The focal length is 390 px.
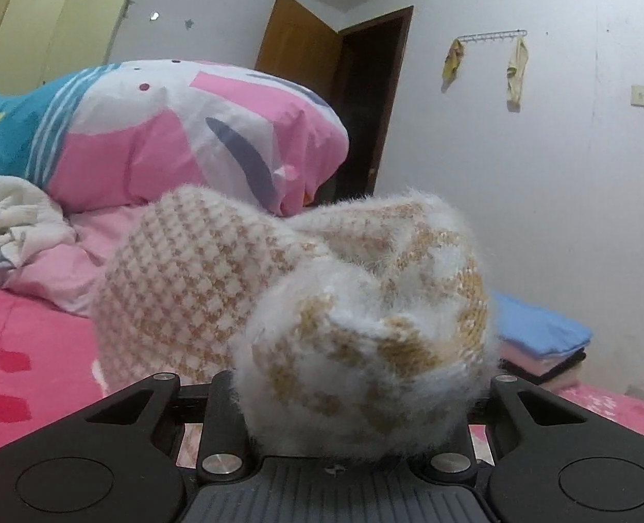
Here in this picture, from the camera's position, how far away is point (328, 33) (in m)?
2.480

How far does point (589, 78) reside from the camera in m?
1.157

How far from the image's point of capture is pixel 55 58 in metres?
1.470

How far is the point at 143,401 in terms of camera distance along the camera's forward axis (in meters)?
0.083

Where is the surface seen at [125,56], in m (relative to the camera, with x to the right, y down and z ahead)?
(-1.249, -1.288, 1.968)

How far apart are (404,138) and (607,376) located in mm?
1554

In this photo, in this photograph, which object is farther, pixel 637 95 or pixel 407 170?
pixel 407 170

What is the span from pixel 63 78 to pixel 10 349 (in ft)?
1.972

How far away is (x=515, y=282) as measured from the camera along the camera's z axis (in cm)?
142.7

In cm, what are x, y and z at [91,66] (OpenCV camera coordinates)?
(-125.5, -105.2, 162.8)

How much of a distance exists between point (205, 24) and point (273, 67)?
585 millimetres

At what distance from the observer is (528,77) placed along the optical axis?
139.3 centimetres

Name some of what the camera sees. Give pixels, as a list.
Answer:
- pink bedsheet (0,361)
- checked sweater (366,346)

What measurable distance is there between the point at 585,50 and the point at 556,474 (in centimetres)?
178.0

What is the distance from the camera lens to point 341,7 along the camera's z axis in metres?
2.552

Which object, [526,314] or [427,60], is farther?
[427,60]

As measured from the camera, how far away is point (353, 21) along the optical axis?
2.524 meters

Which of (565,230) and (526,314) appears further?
(565,230)
